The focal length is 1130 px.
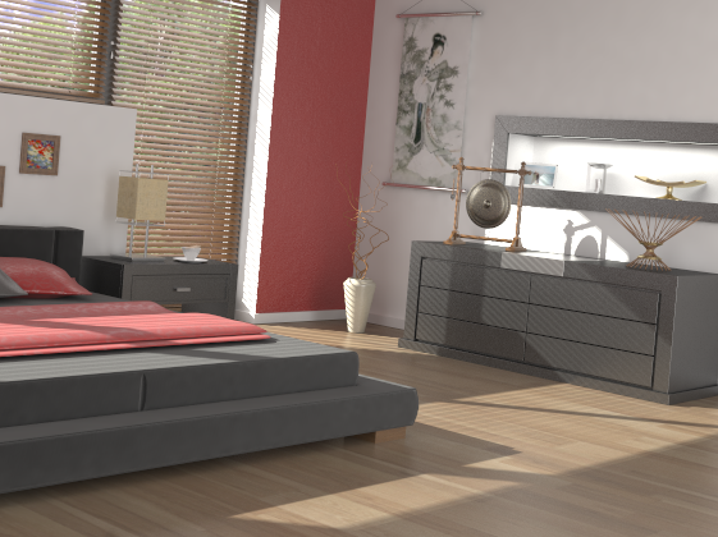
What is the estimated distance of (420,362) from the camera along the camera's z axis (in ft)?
19.6

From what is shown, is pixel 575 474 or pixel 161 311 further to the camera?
pixel 161 311

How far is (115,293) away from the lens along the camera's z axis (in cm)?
570

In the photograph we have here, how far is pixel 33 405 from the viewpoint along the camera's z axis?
3305mm

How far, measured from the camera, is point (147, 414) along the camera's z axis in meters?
3.51

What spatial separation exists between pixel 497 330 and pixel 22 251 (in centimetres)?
238

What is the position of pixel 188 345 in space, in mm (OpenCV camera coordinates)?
(-589, 267, 4070)

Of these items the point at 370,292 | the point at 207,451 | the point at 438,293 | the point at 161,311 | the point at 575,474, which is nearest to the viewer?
the point at 207,451

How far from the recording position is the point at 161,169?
662 centimetres

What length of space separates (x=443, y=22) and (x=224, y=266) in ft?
6.96

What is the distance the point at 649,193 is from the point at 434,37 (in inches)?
68.0

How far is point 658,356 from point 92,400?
2.86m

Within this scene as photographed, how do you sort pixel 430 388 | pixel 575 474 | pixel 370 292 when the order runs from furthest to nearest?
pixel 370 292 > pixel 430 388 > pixel 575 474

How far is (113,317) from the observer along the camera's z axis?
168 inches

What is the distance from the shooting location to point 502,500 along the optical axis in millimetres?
3494

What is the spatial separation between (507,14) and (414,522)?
4.11 metres

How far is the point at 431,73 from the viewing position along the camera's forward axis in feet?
23.0

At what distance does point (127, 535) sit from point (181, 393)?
727 millimetres

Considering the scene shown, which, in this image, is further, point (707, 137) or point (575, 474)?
point (707, 137)

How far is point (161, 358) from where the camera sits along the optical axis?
3.78m

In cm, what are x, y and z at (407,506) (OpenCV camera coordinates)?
(15, 70, 337)

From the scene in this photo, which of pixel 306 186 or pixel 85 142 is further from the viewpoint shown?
pixel 306 186

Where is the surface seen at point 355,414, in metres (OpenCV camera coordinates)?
(-0.01, 0.51, 4.00)
